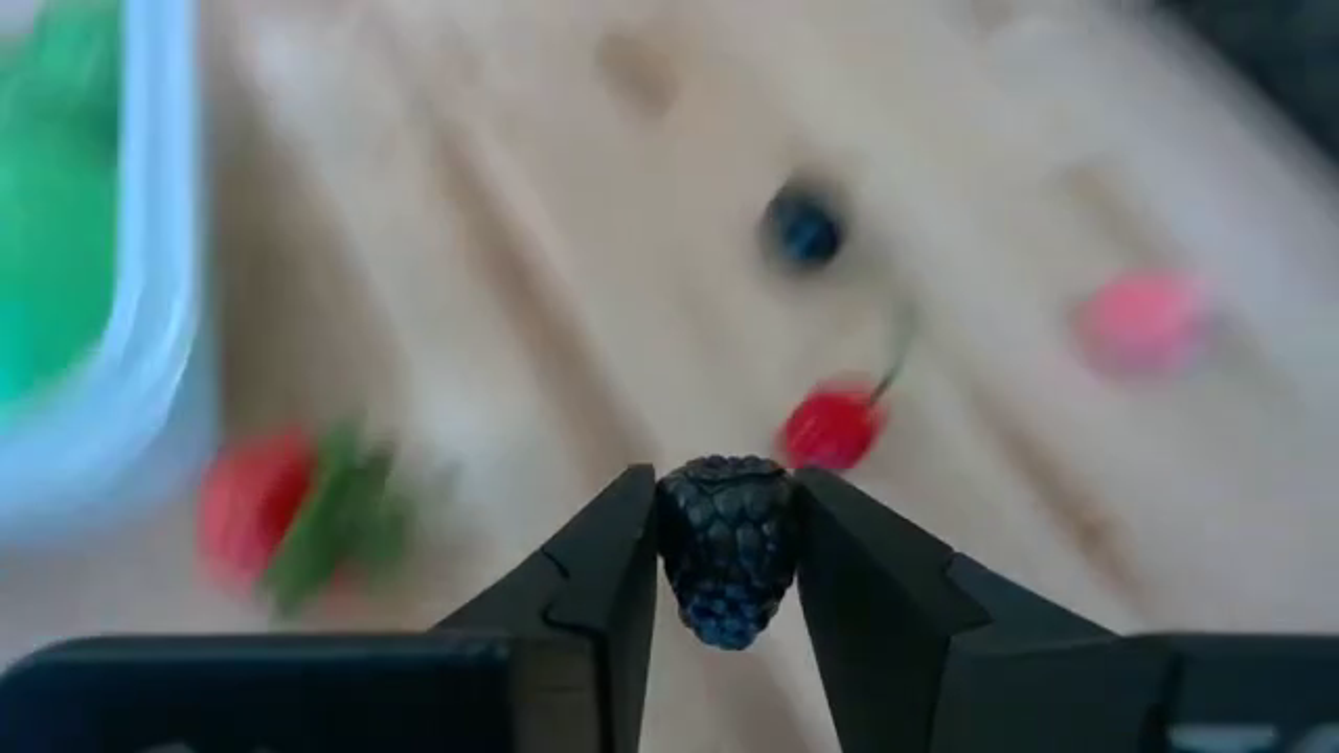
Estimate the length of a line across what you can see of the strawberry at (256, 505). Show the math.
True size ≈ 1.7 cm
Endpoints: (204, 479), (290, 522)
Size in the image = sqrt((290 - 204)^2 + (522 - 479)^2) = 96 px
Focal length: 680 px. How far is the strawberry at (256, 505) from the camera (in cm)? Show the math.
Depth = focal length * true size / size in the image = 680 * 1.7 / 96 = 12.0 cm
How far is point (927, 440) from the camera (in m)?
0.19
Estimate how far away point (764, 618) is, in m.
0.10
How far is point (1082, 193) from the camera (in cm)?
25.7
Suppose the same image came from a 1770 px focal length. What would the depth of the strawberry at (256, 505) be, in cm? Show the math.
Depth = focal length * true size / size in the image = 1770 * 1.7 / 96 = 31.3 cm
